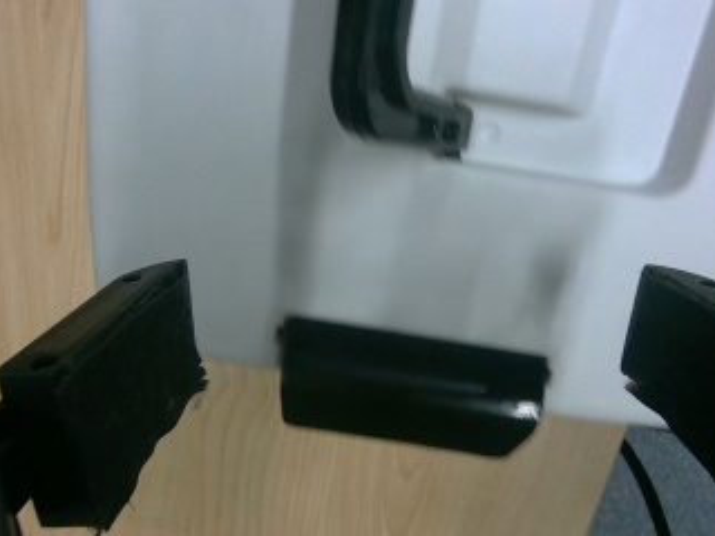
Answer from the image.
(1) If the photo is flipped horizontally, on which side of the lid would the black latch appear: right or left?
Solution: Left
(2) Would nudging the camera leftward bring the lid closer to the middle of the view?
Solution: Yes
